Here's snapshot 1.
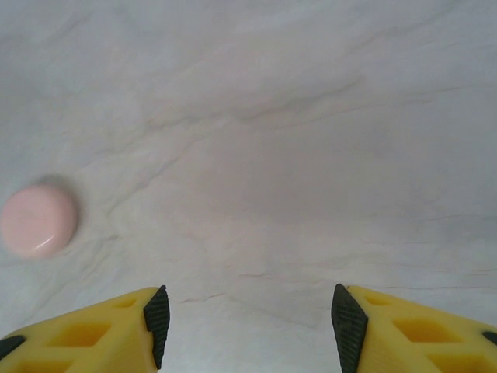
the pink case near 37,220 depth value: 20 cm
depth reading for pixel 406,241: 19 cm
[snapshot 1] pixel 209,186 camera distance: 21 cm
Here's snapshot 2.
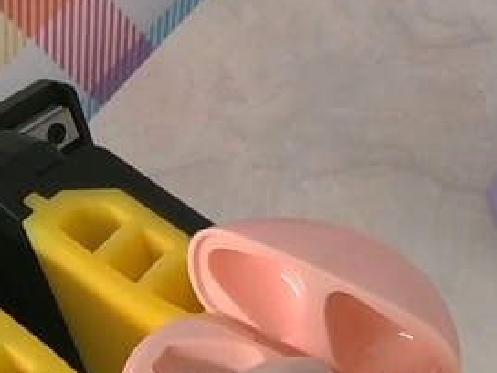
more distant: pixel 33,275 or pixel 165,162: Pixel 165,162
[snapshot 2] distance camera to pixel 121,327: 13 cm
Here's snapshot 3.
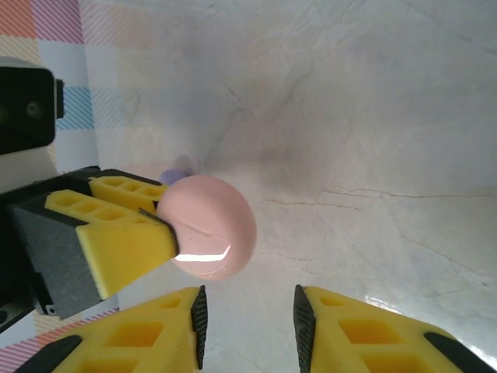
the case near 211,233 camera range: 13 cm
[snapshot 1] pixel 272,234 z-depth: 20 cm
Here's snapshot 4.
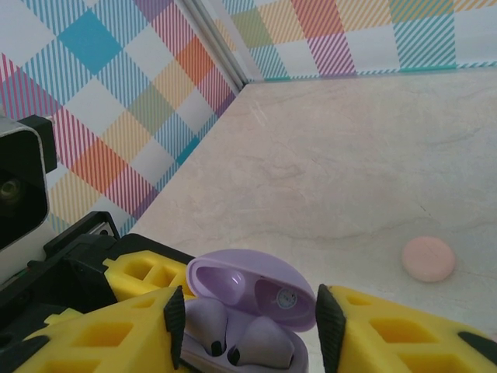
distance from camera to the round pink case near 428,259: 32 cm
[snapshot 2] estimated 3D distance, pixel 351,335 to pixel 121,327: 4 cm
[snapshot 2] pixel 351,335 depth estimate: 11 cm
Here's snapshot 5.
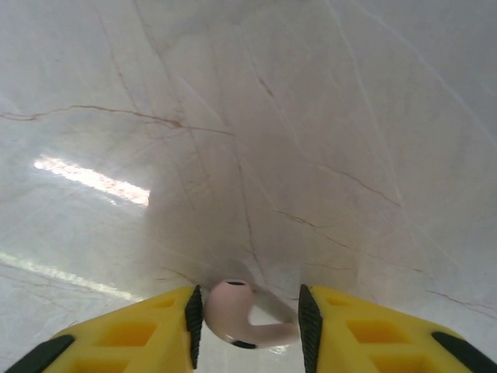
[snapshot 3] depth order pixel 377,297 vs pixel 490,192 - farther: Pixel 377,297
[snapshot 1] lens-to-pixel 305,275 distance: 19 cm
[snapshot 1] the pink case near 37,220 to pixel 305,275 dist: 18 cm
